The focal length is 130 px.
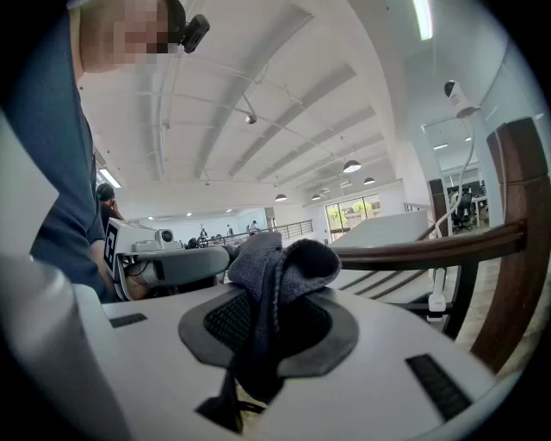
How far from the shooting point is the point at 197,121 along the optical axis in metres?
2.372

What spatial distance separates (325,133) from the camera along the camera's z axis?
11.571 feet

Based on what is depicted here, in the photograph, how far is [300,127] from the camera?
10.562 ft

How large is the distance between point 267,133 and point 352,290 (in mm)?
4282

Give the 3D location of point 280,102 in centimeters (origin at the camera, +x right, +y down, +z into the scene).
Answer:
(13.6, -267.9, 240.7)

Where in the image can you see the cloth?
[296,257]

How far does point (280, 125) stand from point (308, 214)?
5024 mm

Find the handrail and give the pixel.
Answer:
[430, 245]

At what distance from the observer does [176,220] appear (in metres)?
5.176

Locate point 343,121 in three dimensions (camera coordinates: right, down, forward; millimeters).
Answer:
(1981, -2790, 2995)

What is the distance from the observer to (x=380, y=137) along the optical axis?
10.790 ft

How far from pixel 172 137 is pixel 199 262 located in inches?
160.20

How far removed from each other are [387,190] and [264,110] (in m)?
6.416

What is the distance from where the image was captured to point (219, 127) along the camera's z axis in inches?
104.57

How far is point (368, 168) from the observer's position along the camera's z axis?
521.1cm

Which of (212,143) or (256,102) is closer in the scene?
(256,102)

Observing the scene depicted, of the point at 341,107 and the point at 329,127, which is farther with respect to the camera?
the point at 329,127

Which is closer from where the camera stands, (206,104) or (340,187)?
(206,104)

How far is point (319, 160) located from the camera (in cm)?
505.7
